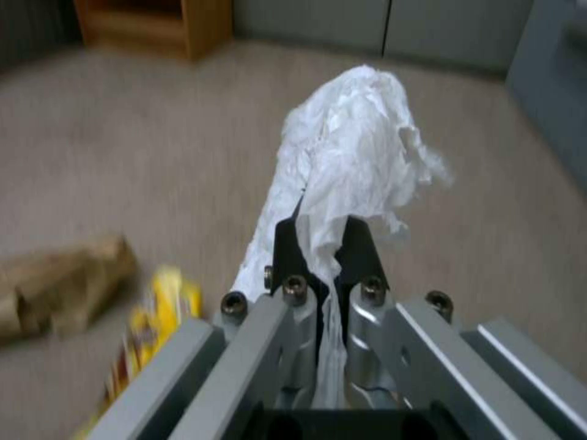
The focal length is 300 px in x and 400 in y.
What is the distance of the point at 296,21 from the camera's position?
1008mm

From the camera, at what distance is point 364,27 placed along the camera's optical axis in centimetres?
95.7

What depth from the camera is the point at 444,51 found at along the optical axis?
3.017 ft

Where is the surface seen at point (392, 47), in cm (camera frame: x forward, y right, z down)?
(95.9, 32.0, -42.1)

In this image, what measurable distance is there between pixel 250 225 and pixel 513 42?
90.3 cm

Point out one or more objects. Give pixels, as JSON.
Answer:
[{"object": "tissue", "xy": [348, 153]}]

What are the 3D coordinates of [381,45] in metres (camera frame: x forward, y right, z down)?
(0.965, 0.286, -0.428)

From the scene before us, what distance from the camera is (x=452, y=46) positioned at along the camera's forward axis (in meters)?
0.91

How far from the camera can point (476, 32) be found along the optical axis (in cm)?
87.6

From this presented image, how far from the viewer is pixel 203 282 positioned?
14.74 inches

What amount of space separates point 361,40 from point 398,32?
11.6 centimetres

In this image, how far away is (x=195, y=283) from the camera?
0.37 metres

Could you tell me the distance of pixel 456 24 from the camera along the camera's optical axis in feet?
2.90
